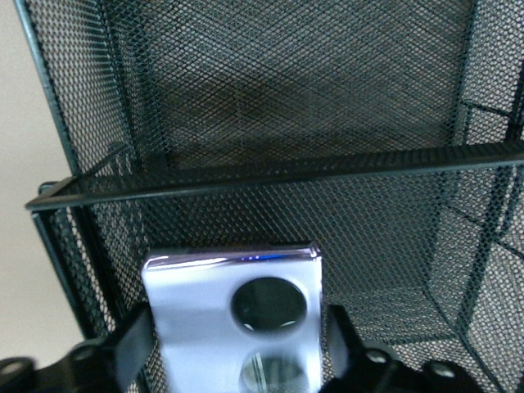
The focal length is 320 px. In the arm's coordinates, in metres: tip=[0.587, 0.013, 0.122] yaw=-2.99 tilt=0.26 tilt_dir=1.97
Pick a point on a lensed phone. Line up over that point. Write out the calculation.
Lensed phone: at (233, 328)
Spot straight below the gripper: (243, 313)
Gap right in the picture ≈ -0.004 m
Gap up in the picture ≈ 0.013 m (measured parallel to the ground, though from here the point appears below the landing spot)
Picture right, in the arm's axes = (cos(yaw), sin(yaw)) = (cos(-2.99), sin(-2.99)) = (-0.989, -0.151)
Picture up, in the arm's axes = (-sin(yaw), cos(yaw)) = (0.151, -0.989)
Move = gap right × picture right + gap up × picture up = -0.004 × (-0.989, -0.151) + 0.013 × (0.151, -0.989) = (0.006, -0.012) m
New position = tip + move = (0.587, 0.013) + (0.006, -0.012) = (0.593, 0.001) m
Distance to move = √(0.006² + (-0.012)²) = 0.013 m
Lined up before the move (within 0.02 m)? 0.013 < 0.02, so yes
